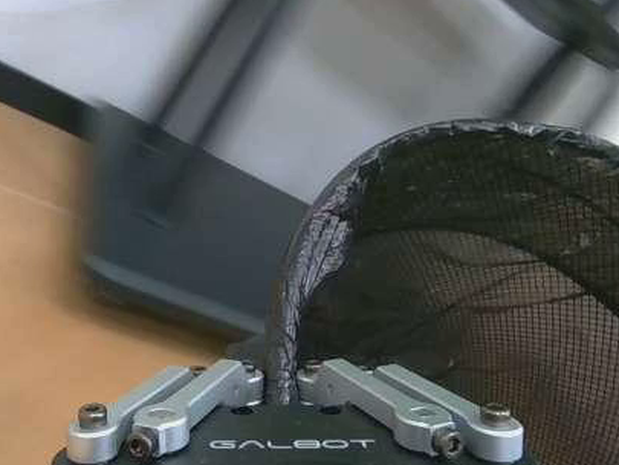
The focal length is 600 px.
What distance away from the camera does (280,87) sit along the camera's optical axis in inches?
40.66

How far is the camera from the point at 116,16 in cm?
87.2

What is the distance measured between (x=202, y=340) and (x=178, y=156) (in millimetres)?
234

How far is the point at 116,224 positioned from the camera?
671 mm

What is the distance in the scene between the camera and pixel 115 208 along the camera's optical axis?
69.3 centimetres

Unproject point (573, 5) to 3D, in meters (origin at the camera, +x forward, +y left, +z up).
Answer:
(0.771, -0.325, 0.282)

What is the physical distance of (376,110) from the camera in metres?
1.125

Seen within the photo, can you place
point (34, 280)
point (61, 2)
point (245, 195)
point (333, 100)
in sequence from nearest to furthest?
point (34, 280), point (61, 2), point (245, 195), point (333, 100)

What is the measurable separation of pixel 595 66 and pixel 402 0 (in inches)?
13.95

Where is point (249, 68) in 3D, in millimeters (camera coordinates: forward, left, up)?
(688, 70, 190)

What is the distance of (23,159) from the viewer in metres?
0.808

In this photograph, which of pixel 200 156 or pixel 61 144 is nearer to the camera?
pixel 200 156

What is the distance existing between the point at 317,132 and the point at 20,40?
1.726ft

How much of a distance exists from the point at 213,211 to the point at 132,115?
229mm

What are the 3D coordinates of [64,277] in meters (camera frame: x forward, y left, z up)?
(0.676, 0.286, -0.053)

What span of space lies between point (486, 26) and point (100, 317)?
83.9 cm

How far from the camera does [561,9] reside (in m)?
0.798

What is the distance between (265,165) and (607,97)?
0.557 m

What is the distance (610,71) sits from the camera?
0.924 metres

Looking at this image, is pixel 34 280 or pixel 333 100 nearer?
pixel 34 280

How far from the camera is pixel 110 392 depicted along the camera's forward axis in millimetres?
591

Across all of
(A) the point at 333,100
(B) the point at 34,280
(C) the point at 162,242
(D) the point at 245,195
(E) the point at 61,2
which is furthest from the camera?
(A) the point at 333,100

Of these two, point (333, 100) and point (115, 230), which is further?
point (333, 100)
